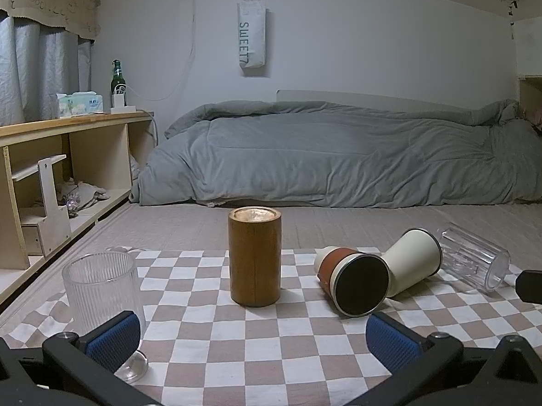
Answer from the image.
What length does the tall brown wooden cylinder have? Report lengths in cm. 13.3 centimeters
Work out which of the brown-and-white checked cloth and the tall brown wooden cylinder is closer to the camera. the brown-and-white checked cloth
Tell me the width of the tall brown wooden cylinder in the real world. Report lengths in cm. 6.7 centimeters
